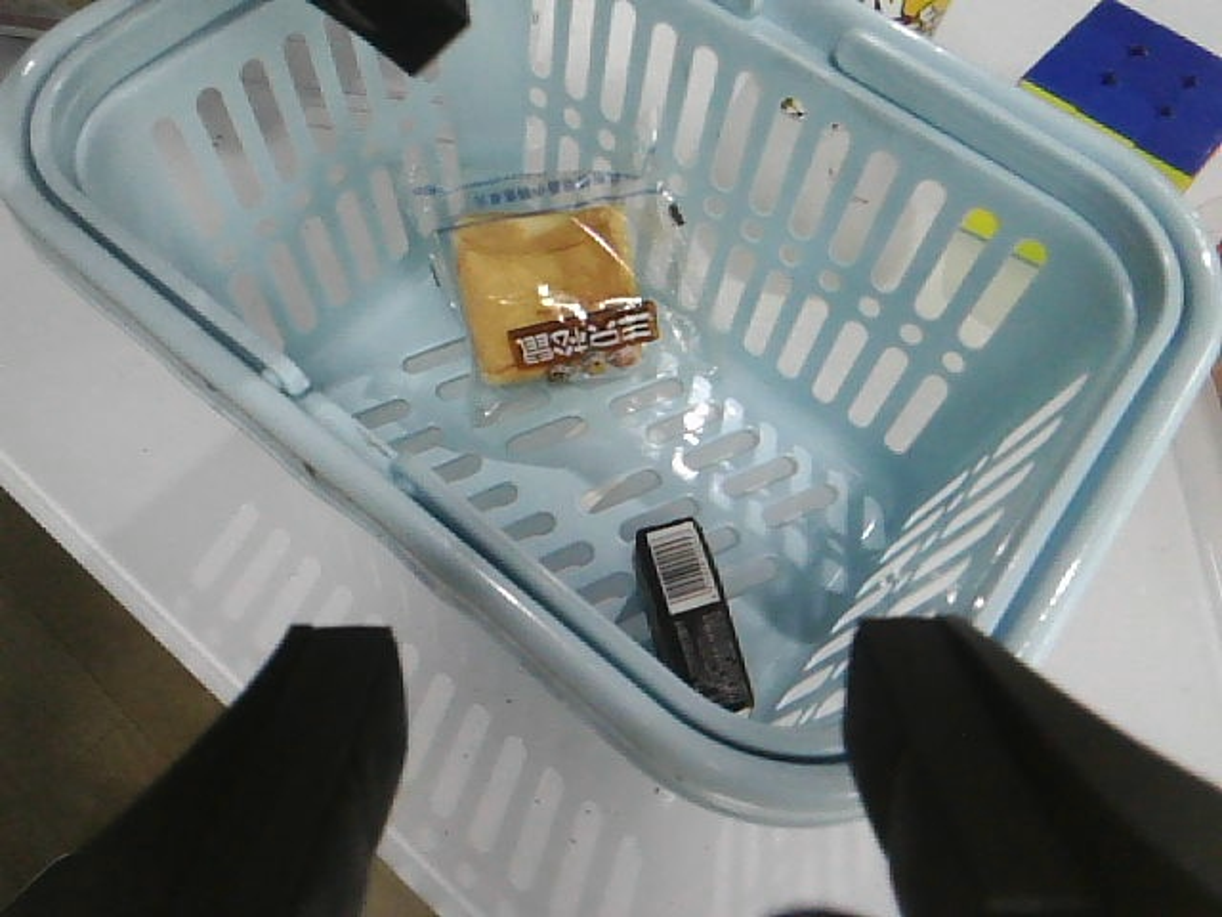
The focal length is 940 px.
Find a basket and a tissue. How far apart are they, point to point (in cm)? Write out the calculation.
Basket: pixel (1068, 346), depth ≈ 30.6 cm
Tissue: pixel (692, 616), depth ≈ 33.6 cm
Gap across the image ≈ 15.1 cm
Depth gap = 33.6 − 30.6 = 3.0 cm
Straight-line distance = √(gap across the image² + depth gap²) = √(15.1² + 3.0²) = 15.4 cm
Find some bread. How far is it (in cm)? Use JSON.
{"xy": [554, 293], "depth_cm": 39.2}
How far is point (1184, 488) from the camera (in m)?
0.446
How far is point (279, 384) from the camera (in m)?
0.233
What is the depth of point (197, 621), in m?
0.388
